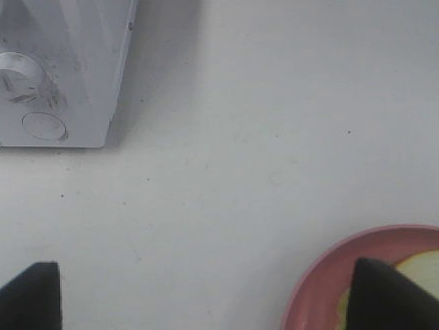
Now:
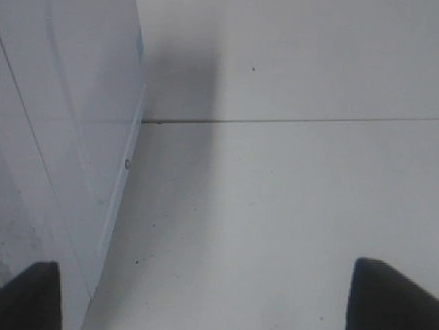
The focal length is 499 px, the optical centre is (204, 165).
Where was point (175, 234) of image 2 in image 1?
[171, 81]
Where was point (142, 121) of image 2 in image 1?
out of view
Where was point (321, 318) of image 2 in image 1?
[277, 136]
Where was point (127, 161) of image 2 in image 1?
[130, 24]
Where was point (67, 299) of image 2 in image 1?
[96, 114]
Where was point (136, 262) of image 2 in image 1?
[142, 100]
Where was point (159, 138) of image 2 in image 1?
[156, 7]
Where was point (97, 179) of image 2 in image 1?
[111, 32]
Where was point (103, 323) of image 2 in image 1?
[120, 140]
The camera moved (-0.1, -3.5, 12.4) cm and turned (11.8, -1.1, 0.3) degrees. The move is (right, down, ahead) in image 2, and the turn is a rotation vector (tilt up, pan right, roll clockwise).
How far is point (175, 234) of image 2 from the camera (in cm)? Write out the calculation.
Same point in image 1: (171, 81)
Lens distortion: small
Corrected for the turn = (171, 81) rotated by (-11.8, 1.1, -0.3) degrees = (181, 185)
Disparity in y = 185 - 234 = -49 px
Pixels from centre = 185 - 165 = 20 px
Depth = (focal length * move down - pixels from centre * move ahead) / disparity = (499 * (-3.5) - 20 * 12.4) / (-49) = (-1746.5 - 248) / (-49) = -1994.5 / (-49) = 40.7 cm
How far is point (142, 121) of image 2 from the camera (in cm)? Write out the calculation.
Same point in image 1: out of view, so can't triangulate
Estimated depth ~ 51.0 cm
